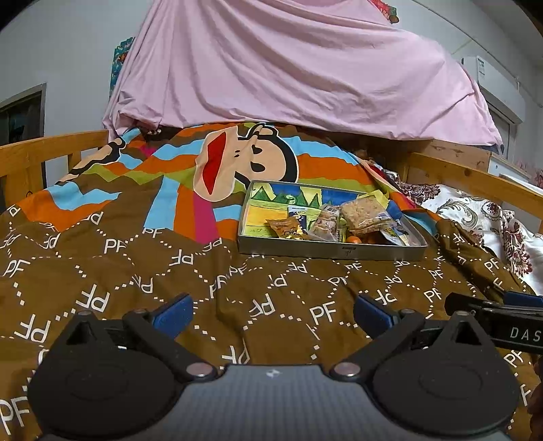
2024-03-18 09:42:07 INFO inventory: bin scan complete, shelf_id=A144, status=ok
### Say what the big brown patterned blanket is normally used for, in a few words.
keeping warm in bed

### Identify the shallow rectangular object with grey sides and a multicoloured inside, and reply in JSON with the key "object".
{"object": "tray"}

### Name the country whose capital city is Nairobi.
Nairobi is the capital of Kenya.

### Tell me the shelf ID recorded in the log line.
The shelf ID is A144.

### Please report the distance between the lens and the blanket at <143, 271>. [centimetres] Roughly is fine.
27cm

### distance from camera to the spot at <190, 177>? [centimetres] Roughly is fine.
53cm

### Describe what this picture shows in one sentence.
A black gripper with blue pads faces a brown patterned blanket with a colourful cartoon design, on which a tray of small packets sits in front of a draped pink cloth.

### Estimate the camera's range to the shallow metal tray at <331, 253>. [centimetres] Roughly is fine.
41cm

